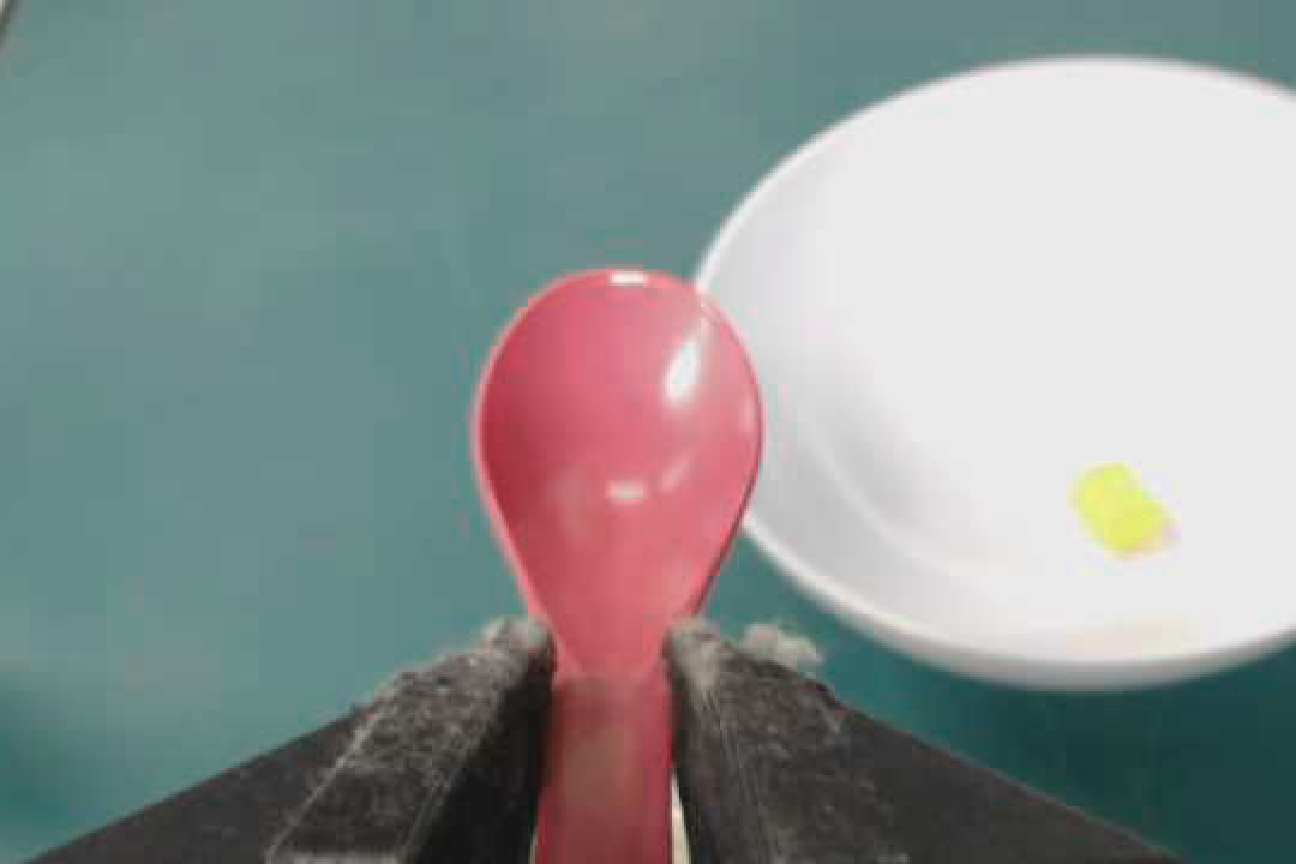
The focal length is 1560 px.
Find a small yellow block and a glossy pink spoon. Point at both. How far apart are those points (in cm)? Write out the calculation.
Small yellow block: at (1119, 514), depth ≈ 32.9 cm
Glossy pink spoon: at (620, 402), depth ≈ 19.7 cm
Offset in the image plane ≈ 10.5 cm
Depth offset = 32.9 − 19.7 = 13.2 cm
Total distance = √(offset in the image plane² + depth offset²) = √(10.5² + 13.2²) = 16.9 cm
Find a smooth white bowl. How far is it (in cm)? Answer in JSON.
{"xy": [1035, 274], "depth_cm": 36.2}
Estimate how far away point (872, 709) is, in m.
0.34
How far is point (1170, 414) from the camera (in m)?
0.35
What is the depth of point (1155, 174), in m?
0.35
